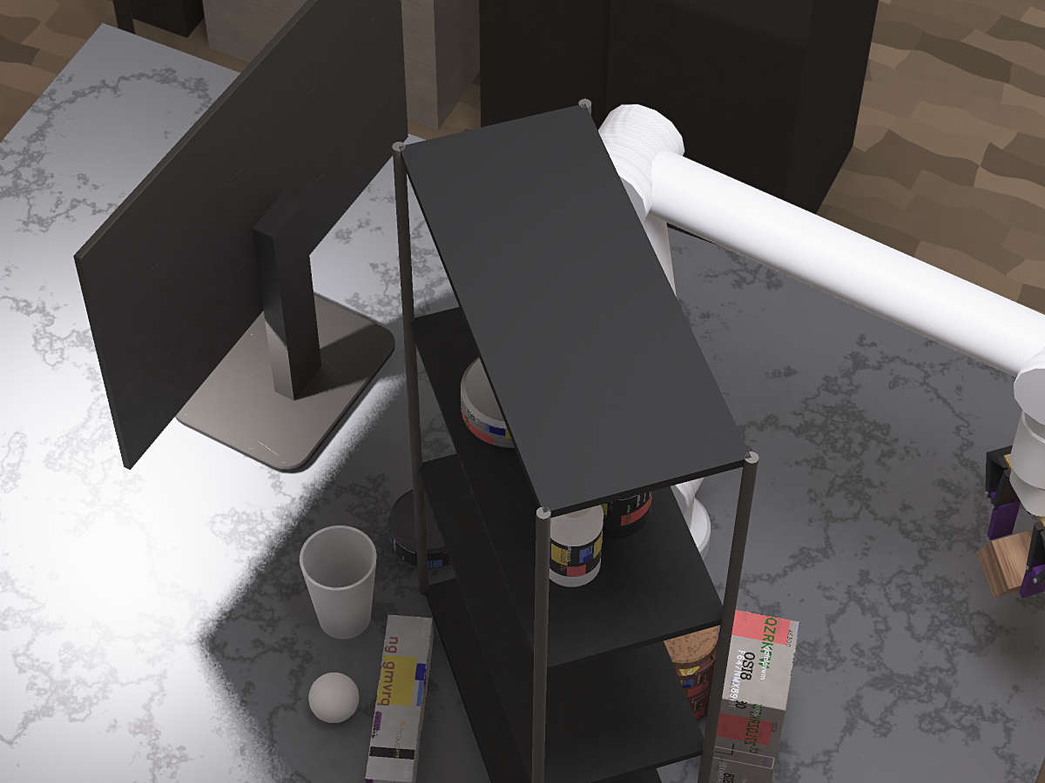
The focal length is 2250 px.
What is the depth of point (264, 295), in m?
2.316
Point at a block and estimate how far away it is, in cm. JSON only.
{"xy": [1006, 562], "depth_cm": 206.8}
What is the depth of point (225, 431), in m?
2.418
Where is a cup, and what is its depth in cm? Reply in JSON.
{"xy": [340, 568], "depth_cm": 226.9}
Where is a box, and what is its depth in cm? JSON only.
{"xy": [401, 700], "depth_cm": 218.8}
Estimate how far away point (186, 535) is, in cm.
234.9
